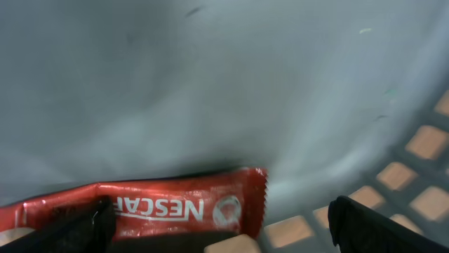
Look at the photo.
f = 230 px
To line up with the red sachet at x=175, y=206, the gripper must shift left.
